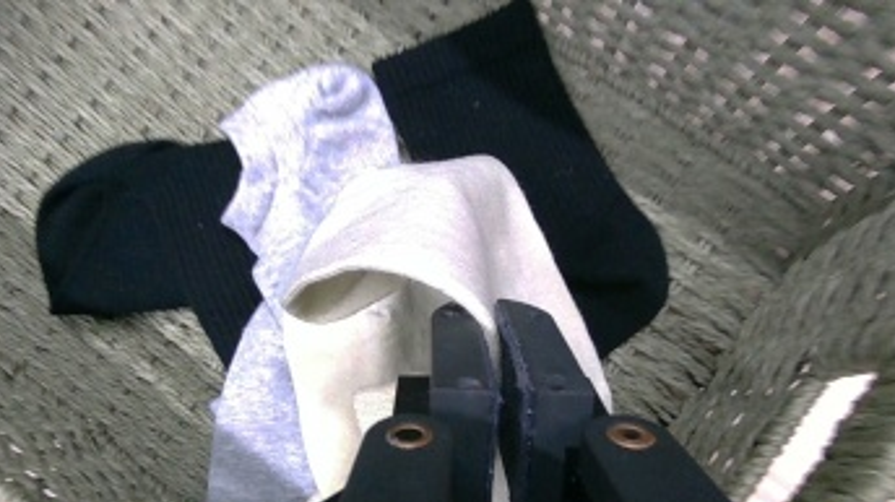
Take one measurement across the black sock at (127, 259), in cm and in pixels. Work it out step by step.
Real span ≈ 8.5 cm
Edges: (43, 271), (244, 244)
Span in the image = √((244 - 43)² + (271 - 244)²) = 203 px
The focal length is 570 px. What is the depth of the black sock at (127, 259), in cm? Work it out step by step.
Distance = focal length · real span / span in the image = 570 · 8.5 / 203 = 23.9 cm
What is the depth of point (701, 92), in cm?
21.6
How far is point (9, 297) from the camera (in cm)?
24.0
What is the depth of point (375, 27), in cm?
25.3
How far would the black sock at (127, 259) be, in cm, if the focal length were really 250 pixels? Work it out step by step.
Distance = focal length · real span / span in the image = 250 · 8.5 / 203 = 10.5 cm
